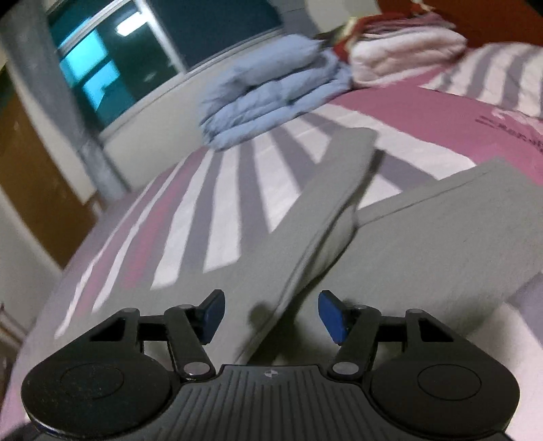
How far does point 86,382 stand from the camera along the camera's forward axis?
4.0cm

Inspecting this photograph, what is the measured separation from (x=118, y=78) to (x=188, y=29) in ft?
1.976

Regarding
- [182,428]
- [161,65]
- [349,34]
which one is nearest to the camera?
[182,428]

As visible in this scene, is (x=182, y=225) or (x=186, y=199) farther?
(x=186, y=199)

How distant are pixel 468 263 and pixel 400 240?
67 millimetres

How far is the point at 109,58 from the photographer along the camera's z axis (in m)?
1.187

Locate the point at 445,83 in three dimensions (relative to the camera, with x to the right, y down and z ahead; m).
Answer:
(0.441, -0.387, 0.442)

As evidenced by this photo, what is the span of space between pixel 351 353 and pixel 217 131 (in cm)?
83.0

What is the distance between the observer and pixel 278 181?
41.2 cm

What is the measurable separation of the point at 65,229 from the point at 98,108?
1048mm

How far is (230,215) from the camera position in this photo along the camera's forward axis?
406 millimetres

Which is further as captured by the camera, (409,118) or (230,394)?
(409,118)

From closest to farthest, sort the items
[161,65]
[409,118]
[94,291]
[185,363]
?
[185,363] → [409,118] → [94,291] → [161,65]

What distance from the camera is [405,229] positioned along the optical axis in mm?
210

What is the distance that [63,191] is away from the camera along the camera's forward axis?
1.488 m

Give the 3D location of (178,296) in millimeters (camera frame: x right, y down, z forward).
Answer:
(-117, 77, 296)

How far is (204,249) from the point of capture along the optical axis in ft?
1.181

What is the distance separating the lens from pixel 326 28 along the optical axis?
49.57 inches

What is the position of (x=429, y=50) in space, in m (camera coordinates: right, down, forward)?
(0.546, -0.640, 0.568)

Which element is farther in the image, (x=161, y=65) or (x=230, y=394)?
(x=161, y=65)

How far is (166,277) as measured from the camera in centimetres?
35.0

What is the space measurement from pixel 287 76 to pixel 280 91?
0.199ft

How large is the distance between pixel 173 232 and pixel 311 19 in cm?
161.6
